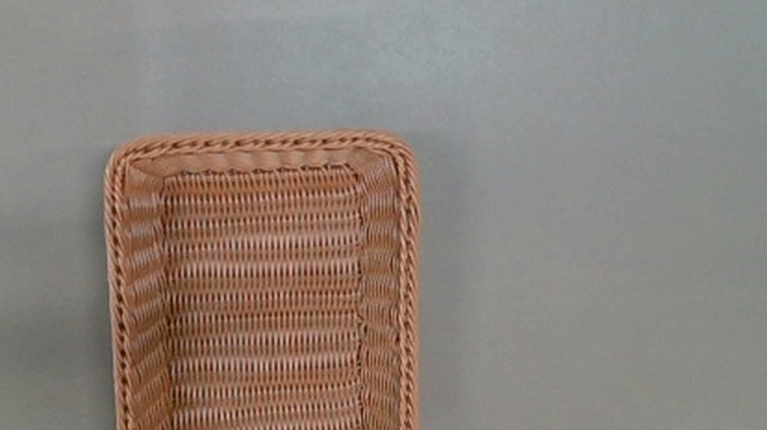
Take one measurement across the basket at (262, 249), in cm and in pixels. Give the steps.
Real span ≈ 23.9 cm
Opposite edges: (115, 343), (415, 332)
Apparent span = sqrt((415 - 115)^2 + (343 - 332)^2) = 300 px
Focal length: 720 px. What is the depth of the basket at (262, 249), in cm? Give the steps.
Distance from the camera = focal length * real span / apparent span = 720 * 23.9 / 300 = 57.4 cm
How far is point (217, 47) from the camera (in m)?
0.593
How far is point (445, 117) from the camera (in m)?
0.611
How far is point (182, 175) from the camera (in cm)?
60.0
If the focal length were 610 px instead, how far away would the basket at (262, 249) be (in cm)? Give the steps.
Distance from the camera = focal length * real span / apparent span = 610 * 23.9 / 300 = 48.6 cm
